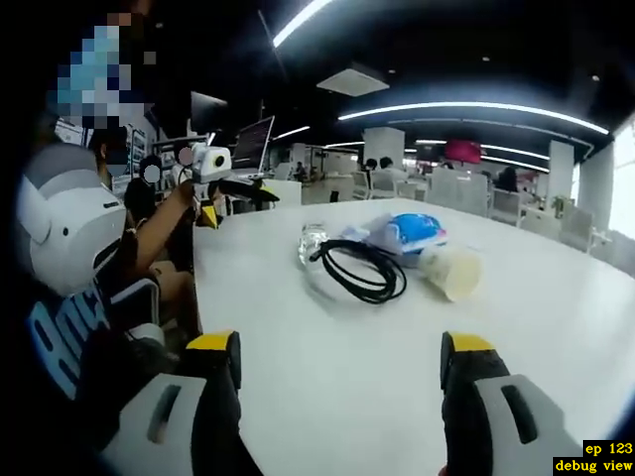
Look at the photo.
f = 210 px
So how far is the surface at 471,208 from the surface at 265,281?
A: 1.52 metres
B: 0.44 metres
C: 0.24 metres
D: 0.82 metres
A

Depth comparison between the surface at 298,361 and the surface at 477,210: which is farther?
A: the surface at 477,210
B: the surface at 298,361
A

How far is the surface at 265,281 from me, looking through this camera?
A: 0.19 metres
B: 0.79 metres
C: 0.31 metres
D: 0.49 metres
C

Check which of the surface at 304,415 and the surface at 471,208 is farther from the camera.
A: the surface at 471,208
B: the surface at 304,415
A

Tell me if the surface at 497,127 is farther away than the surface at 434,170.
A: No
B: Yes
B

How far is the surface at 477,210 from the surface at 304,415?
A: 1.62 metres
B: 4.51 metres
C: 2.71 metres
A

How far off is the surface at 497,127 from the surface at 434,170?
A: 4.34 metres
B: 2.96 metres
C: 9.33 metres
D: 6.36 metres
A

